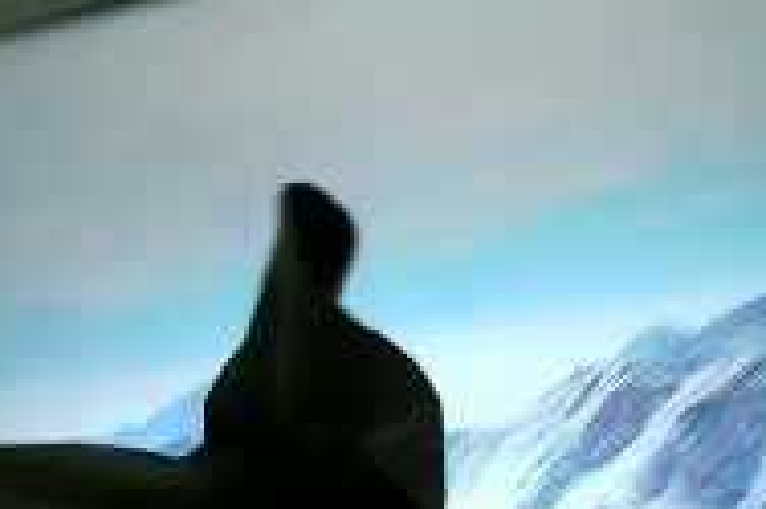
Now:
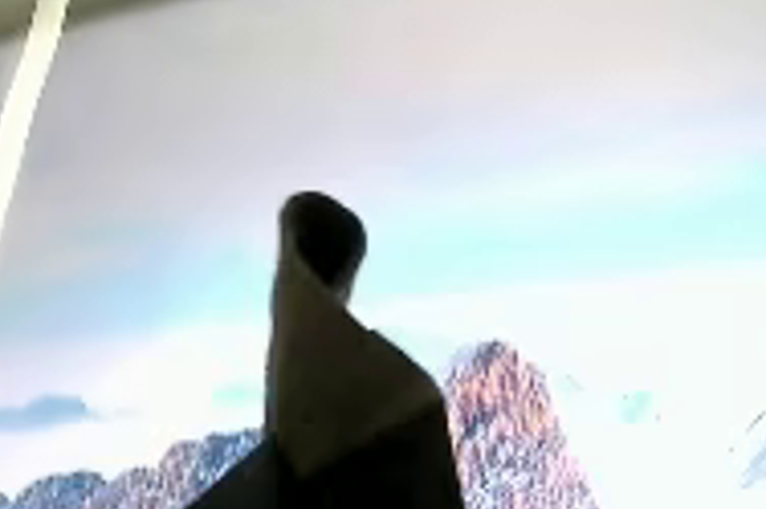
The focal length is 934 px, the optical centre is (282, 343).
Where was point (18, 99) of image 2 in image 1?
out of view
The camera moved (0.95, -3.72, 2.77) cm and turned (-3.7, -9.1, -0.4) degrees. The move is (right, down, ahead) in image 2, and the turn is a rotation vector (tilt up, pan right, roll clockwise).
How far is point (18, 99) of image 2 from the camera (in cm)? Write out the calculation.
Same point in image 1: out of view, so can't triangulate
Estimated depth ≈ 86.0 cm
